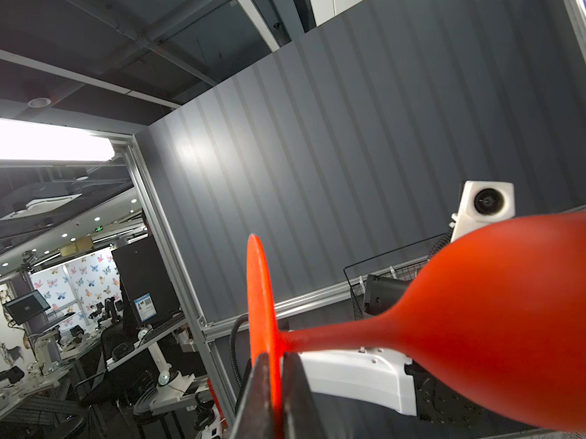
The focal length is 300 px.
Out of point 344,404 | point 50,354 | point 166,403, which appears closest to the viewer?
point 344,404

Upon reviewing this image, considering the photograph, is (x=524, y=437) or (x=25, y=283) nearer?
(x=524, y=437)

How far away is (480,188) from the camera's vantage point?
0.26 m

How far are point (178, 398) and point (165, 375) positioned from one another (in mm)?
103

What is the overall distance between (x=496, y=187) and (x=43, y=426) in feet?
11.83

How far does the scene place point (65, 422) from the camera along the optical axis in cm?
234.1

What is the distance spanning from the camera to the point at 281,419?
72 millimetres

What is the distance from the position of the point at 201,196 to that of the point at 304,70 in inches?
15.48

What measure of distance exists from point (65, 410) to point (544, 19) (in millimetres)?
3685

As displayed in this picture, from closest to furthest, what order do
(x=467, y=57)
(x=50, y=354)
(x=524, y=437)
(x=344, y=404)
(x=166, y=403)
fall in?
(x=467, y=57), (x=524, y=437), (x=344, y=404), (x=166, y=403), (x=50, y=354)

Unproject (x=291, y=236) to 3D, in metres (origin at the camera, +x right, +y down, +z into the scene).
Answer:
(-0.008, 0.037, 0.744)

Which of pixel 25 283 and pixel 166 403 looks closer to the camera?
pixel 166 403

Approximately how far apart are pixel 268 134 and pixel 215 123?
142mm

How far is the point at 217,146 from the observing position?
0.74 metres

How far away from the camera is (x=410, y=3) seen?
61.3cm

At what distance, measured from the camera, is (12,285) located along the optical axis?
2.67m

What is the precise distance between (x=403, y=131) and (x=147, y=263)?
30.96 inches

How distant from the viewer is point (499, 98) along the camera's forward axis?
617mm

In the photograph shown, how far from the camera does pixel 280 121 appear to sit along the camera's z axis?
0.70 metres

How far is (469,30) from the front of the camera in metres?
0.60

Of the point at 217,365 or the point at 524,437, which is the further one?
the point at 217,365

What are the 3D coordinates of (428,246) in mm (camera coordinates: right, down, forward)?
(306, 55, 688)

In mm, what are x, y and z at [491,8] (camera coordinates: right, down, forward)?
(401, -402, 593)
